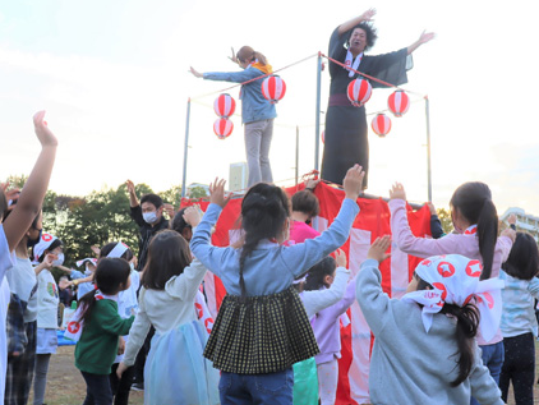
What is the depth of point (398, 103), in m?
7.301
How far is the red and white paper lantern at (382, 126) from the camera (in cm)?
723.0
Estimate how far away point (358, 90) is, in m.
6.664
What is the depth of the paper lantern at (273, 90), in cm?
687.1
